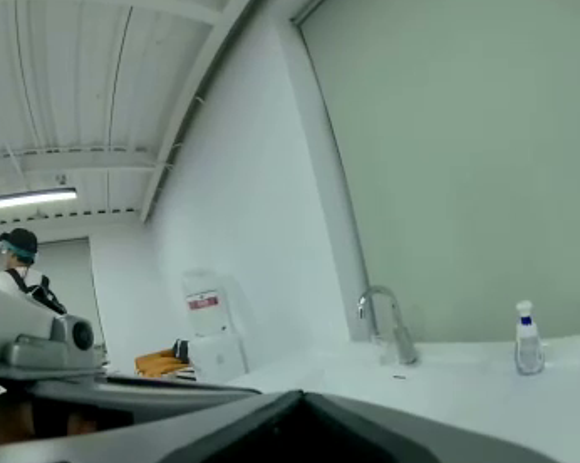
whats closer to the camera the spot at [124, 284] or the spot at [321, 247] the spot at [321, 247]
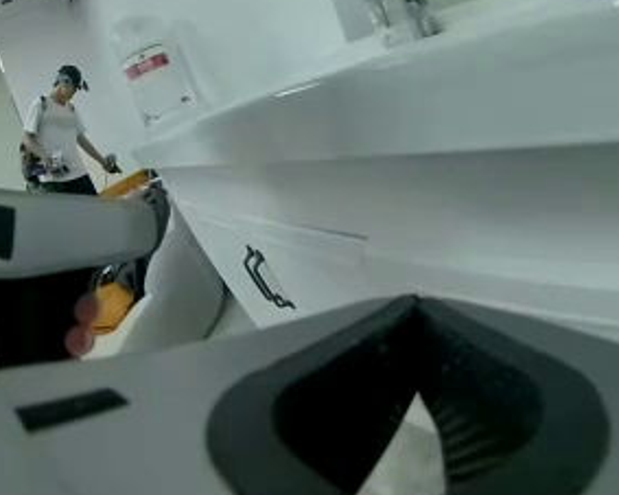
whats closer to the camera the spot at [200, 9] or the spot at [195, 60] the spot at [200, 9]
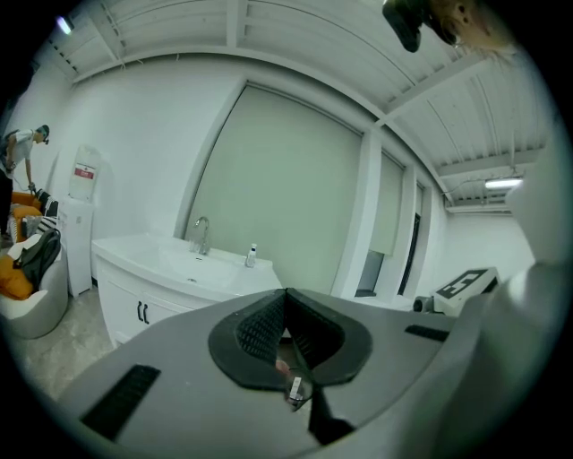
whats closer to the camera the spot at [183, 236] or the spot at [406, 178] the spot at [183, 236]
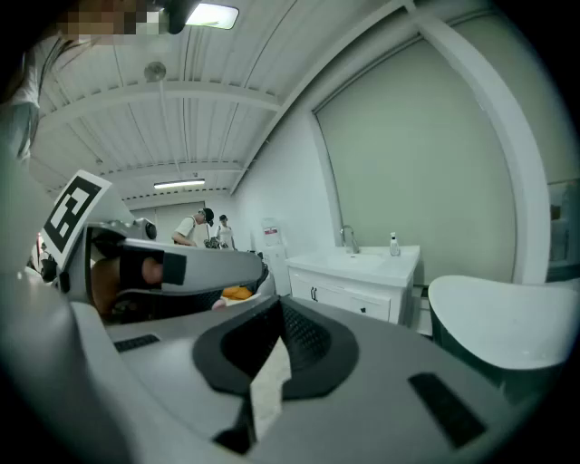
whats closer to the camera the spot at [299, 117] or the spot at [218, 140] the spot at [299, 117]
